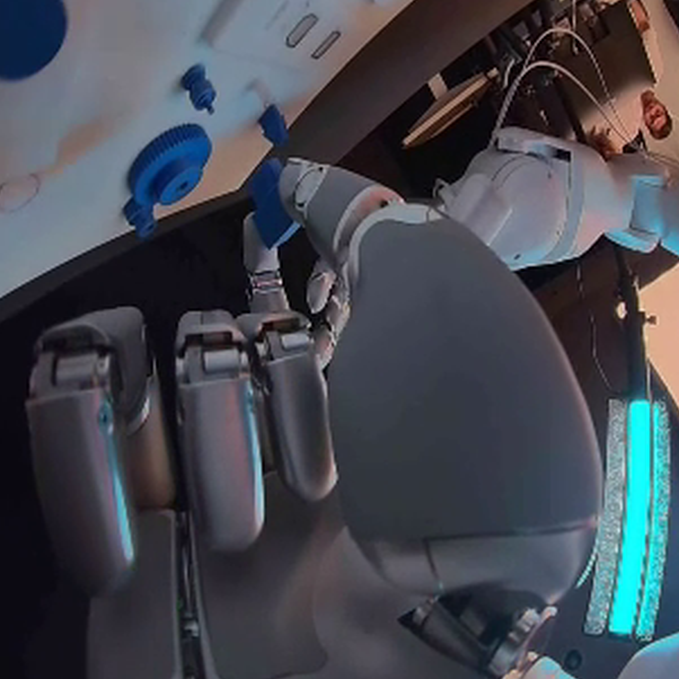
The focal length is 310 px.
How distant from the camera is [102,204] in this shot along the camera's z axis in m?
0.155

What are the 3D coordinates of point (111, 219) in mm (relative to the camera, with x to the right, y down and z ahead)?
(-168, -64, 179)

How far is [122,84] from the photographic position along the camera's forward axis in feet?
0.310

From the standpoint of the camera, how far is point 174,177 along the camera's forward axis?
0.169 metres

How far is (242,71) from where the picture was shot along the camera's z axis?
149mm

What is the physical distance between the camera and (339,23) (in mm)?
152

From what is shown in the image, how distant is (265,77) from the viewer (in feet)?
0.564

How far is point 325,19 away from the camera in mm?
140

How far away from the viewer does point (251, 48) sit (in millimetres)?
126

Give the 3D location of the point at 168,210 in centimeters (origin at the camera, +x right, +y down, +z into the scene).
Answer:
(-16.5, -9.4, 25.3)

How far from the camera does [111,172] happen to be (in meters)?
0.139

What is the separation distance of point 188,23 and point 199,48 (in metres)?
0.019

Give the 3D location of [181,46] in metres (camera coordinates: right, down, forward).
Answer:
(-0.074, -0.105, 0.101)
